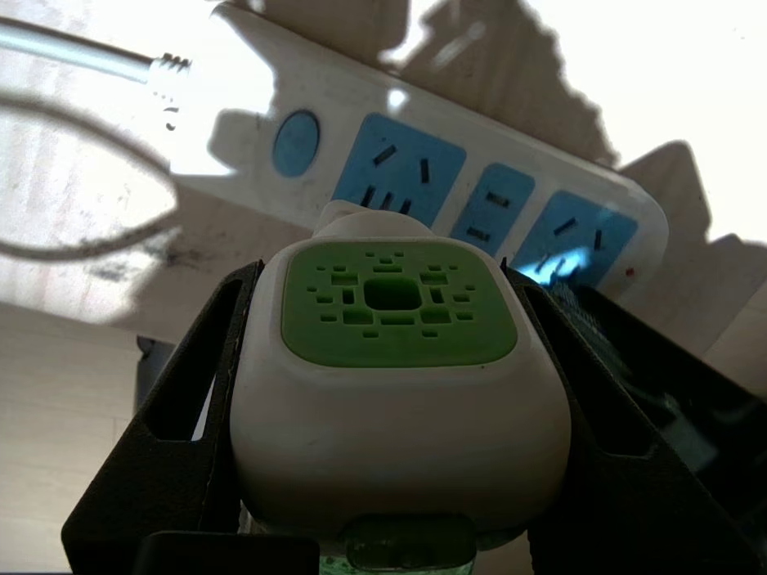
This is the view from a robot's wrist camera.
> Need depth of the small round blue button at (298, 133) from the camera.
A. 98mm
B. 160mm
B.
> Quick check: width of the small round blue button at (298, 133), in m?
0.013m
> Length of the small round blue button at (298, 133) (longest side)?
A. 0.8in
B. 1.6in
A.
